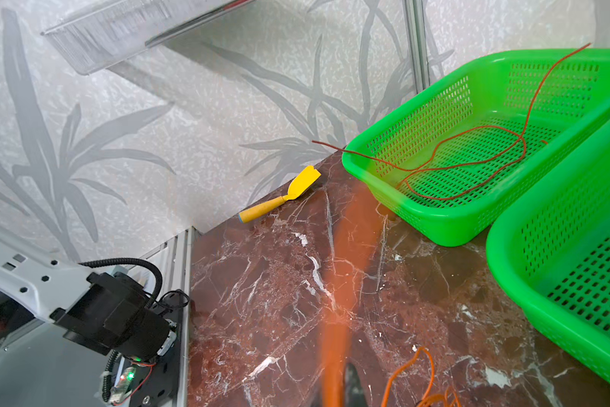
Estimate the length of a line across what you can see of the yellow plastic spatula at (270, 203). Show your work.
True span ≈ 19.5 cm
Opposite edges: (243, 222), (318, 171)
Span in pixels = √((318 − 243)² + (222 − 171)²) = 91 px
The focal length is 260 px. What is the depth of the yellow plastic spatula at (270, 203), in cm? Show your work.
Distance = focal length × true span ÷ span in pixels = 260 × 19.5 ÷ 91 = 55.7 cm
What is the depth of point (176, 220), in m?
0.657
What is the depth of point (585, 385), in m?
0.219
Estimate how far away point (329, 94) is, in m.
0.654
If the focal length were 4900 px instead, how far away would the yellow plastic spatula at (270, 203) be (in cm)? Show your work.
Distance = focal length × true span ÷ span in pixels = 4900 × 19.5 ÷ 91 = 1050.0 cm
